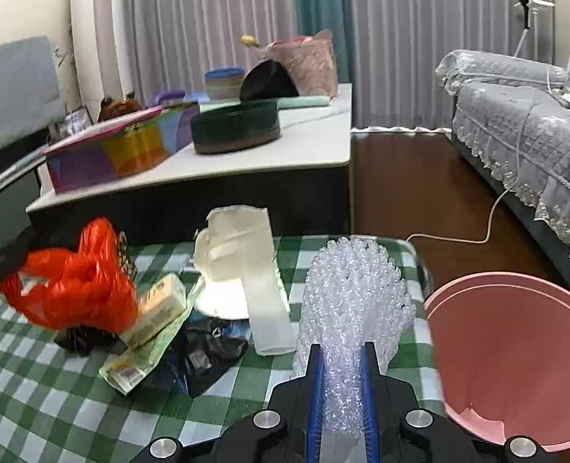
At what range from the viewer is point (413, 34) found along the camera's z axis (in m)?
1.81

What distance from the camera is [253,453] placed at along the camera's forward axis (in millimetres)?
63

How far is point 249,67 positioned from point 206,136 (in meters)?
1.90

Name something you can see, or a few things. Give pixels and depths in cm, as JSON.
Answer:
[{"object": "black bag", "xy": [210, 353], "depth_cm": 26.1}, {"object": "pink bin", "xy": [524, 353], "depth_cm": 36.3}, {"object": "whitish plastic bag", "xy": [243, 265], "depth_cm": 35.9}, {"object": "yellow packet", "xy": [160, 306], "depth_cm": 28.9}, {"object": "green wrapper", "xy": [138, 364], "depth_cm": 26.0}]

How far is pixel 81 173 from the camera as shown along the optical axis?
0.49 meters

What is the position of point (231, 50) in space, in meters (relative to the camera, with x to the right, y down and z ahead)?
(-0.406, -1.232, 2.054)

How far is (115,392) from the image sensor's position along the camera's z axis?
0.26 m

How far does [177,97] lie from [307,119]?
0.50 m

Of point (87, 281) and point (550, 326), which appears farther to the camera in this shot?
point (550, 326)

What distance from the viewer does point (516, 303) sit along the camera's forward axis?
35.4cm

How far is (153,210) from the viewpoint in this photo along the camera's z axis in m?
0.45

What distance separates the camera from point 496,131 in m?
0.98

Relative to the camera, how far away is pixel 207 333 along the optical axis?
0.882 ft

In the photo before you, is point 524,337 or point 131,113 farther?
point 131,113

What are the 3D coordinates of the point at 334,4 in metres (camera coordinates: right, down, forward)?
(0.232, -1.423, 1.742)

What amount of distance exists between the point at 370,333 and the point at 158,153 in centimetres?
48.3

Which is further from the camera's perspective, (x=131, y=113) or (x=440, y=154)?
(x=440, y=154)

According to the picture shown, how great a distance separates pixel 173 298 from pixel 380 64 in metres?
2.15
